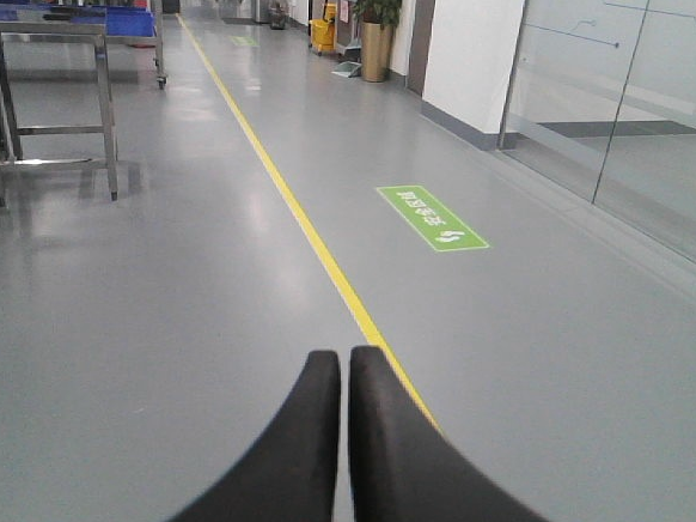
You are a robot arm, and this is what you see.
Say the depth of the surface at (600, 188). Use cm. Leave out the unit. 297.4
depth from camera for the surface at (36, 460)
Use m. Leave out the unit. 1.353
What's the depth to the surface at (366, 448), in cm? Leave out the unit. 9.5
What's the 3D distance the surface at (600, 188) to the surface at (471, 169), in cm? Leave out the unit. 72.4
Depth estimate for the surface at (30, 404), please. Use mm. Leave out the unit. 1504
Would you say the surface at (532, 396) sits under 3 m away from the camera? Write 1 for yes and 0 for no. 1
